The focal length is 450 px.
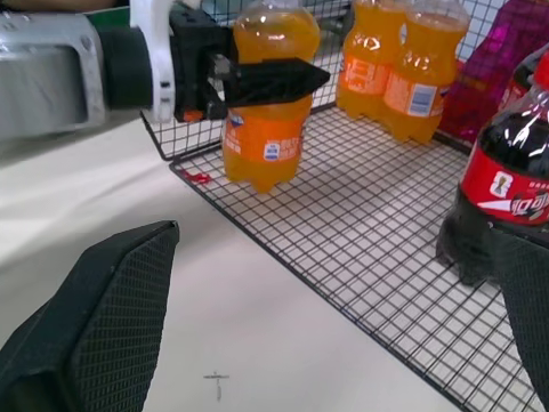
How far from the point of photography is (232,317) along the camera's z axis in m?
0.275

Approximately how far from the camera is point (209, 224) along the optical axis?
1.124 ft

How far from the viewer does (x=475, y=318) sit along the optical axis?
0.291 m

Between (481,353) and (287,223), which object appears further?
(287,223)

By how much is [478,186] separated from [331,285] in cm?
11.4

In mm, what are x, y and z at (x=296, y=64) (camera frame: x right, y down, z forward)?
(14, -90, 289)

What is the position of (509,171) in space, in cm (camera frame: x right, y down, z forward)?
(13.8, -2.0, 26.0)

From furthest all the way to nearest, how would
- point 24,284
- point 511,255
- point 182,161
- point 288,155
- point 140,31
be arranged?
point 182,161, point 288,155, point 24,284, point 140,31, point 511,255

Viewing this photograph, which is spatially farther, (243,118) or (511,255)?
(243,118)

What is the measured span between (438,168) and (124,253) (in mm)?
407

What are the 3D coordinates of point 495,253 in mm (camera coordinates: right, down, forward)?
(48, 10, 95)

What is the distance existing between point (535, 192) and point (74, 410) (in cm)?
27.1

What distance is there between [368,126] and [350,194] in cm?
13.5

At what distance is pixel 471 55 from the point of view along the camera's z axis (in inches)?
18.37

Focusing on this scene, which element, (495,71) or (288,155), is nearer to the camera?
(288,155)

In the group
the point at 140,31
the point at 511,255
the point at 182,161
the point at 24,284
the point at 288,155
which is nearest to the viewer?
the point at 511,255

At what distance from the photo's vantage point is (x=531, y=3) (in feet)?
1.492

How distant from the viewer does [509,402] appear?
24.5 cm

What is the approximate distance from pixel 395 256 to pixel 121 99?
0.707 feet

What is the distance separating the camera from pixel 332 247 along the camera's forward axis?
336 mm

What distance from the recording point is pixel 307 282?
0.995 ft

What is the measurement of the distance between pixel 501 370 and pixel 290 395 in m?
0.129

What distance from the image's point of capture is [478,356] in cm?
26.8
